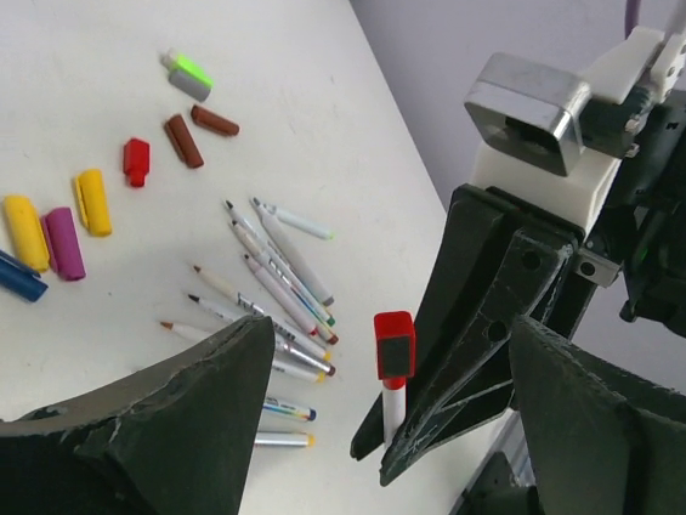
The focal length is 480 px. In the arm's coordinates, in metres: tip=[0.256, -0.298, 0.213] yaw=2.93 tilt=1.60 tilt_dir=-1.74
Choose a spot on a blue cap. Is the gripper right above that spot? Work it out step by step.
Blue cap: at (20, 278)
Spot straight below the gripper: (96, 460)
Gap right in the picture ≈ -0.074 m
Gap up in the picture ≈ 0.064 m
Picture right, in the arm's axes = (cos(yaw), sin(yaw)) = (cos(2.93), sin(2.93)) = (-0.978, 0.210)
Picture up, in the arm's axes = (-sin(yaw), cos(yaw)) = (-0.210, -0.978)
Move = gap right · picture right + gap up · picture up = -0.074 · (-0.978, 0.210) + 0.064 · (-0.210, -0.978) = (0.059, -0.078) m
New position = tip + move = (0.256, -0.298) + (0.059, -0.078) = (0.315, -0.376) m
Distance to move = √(0.059² + (-0.078)²) = 0.098 m
Lined up (within 0.02 m)? 0.098 ≥ 0.02, so no
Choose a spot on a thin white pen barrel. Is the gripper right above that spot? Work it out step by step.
Thin white pen barrel: at (309, 276)
Spot straight below the gripper: (96, 460)
Gap right in the picture ≈ 0.097 m
Gap up in the picture ≈ 0.182 m
Picture right, in the arm's axes = (cos(yaw), sin(yaw)) = (cos(2.93), sin(2.93)) = (-0.978, 0.210)
Picture up, in the arm's axes = (-sin(yaw), cos(yaw)) = (-0.210, -0.978)
Move = gap right · picture right + gap up · picture up = 0.097 · (-0.978, 0.210) + 0.182 · (-0.210, -0.978) = (-0.133, -0.158) m
New position = tip + move = (0.256, -0.298) + (-0.133, -0.158) = (0.123, -0.456) m
Distance to move = √((-0.133)² + (-0.158)²) = 0.207 m
Lined up (within 0.02 m)? 0.207 ≥ 0.02, so no
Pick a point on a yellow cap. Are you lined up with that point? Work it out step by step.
Yellow cap: at (28, 236)
Spot straight below the gripper: (96, 460)
Gap right in the picture ≈ -0.082 m
Gap up in the picture ≈ 0.088 m
Picture right, in the arm's axes = (cos(yaw), sin(yaw)) = (cos(2.93), sin(2.93)) = (-0.978, 0.210)
Picture up, in the arm's axes = (-sin(yaw), cos(yaw)) = (-0.210, -0.978)
Move = gap right · picture right + gap up · picture up = -0.082 · (-0.978, 0.210) + 0.088 · (-0.210, -0.978) = (0.062, -0.103) m
New position = tip + move = (0.256, -0.298) + (0.062, -0.103) = (0.318, -0.401) m
Distance to move = √(0.062² + (-0.103)²) = 0.120 m
Lined up (within 0.02 m)? 0.120 ≥ 0.02, so no
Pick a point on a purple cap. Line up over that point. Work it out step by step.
Purple cap: at (57, 224)
Spot straight below the gripper: (96, 460)
Gap right in the picture ≈ -0.075 m
Gap up in the picture ≈ 0.102 m
Picture right, in the arm's axes = (cos(yaw), sin(yaw)) = (cos(2.93), sin(2.93)) = (-0.978, 0.210)
Picture up, in the arm's axes = (-sin(yaw), cos(yaw)) = (-0.210, -0.978)
Move = gap right · picture right + gap up · picture up = -0.075 · (-0.978, 0.210) + 0.102 · (-0.210, -0.978) = (0.052, -0.116) m
New position = tip + move = (0.256, -0.298) + (0.052, -0.116) = (0.308, -0.414) m
Distance to move = √(0.052² + (-0.116)²) = 0.127 m
Lined up before moving (within 0.02 m)? 0.127 ≥ 0.02, so no
